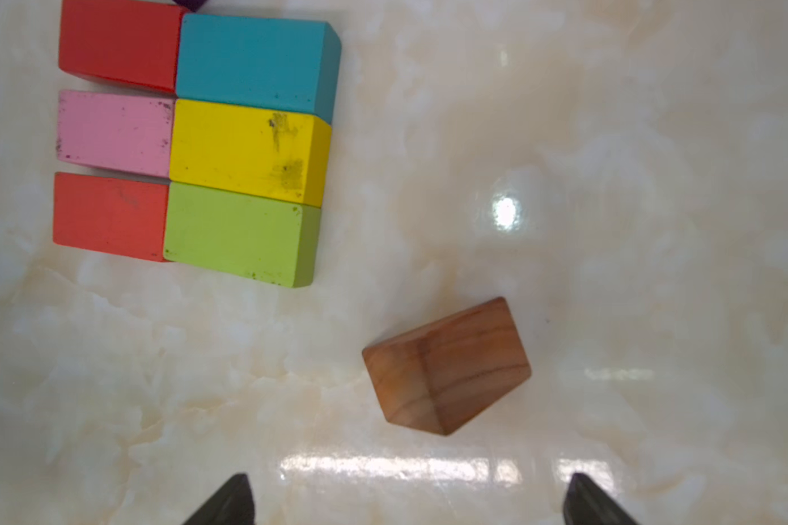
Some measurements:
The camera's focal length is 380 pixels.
- Relative move from jaws to the green brick at pixel (x=245, y=235)?
(A) left by 2.5 inches; up by 1.5 inches; forward by 3.0 inches (B) left by 2.5 inches; down by 1.5 inches; forward by 3.0 inches (C) right by 2.5 inches; down by 1.5 inches; forward by 3.0 inches (D) right by 2.5 inches; up by 1.5 inches; forward by 3.0 inches
- (A) left by 2.5 inches; up by 1.5 inches; forward by 3.0 inches
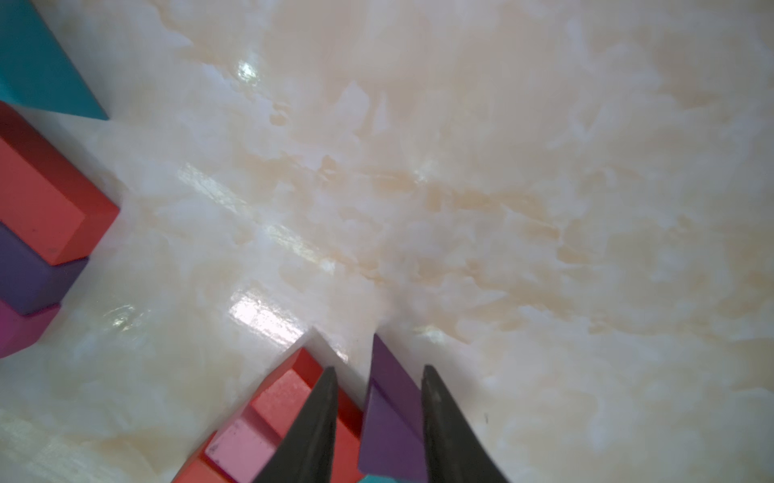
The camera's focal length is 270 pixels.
- Relative move from jaws to the pink brick at pixel (x=240, y=450)?
(A) left by 2.6 inches; down by 2.2 inches; forward by 0.3 inches (B) right by 2.6 inches; down by 2.2 inches; forward by 0.3 inches (C) left by 2.6 inches; up by 2.2 inches; forward by 0.3 inches (D) right by 2.6 inches; up by 2.2 inches; forward by 0.3 inches
- (A) left by 2.6 inches; down by 2.2 inches; forward by 0.3 inches
